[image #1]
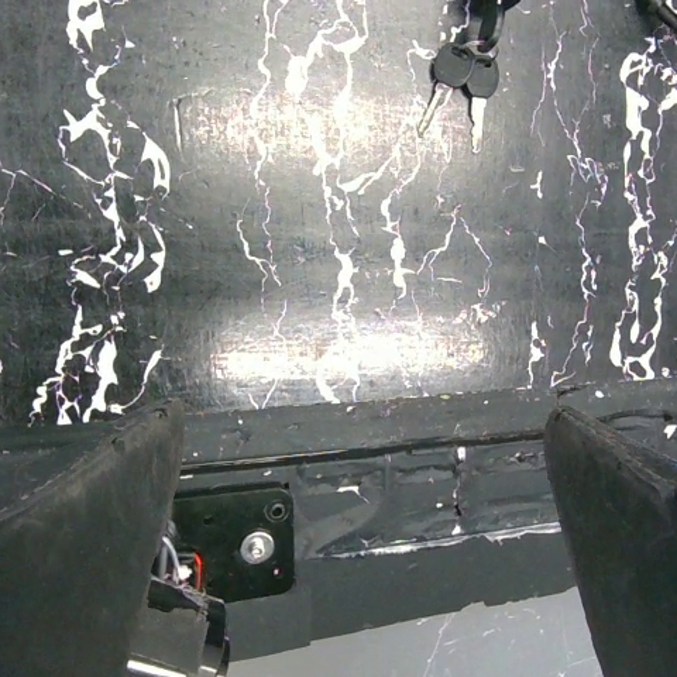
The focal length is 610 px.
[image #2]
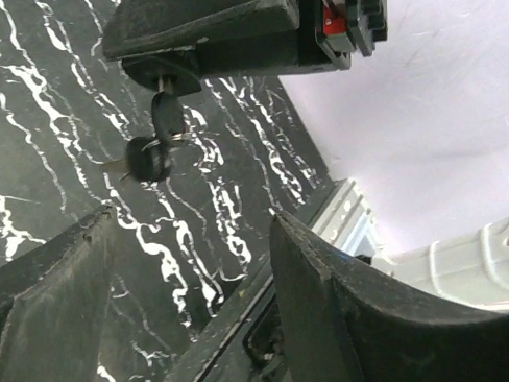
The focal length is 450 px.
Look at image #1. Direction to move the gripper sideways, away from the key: left.
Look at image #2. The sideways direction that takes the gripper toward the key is left.
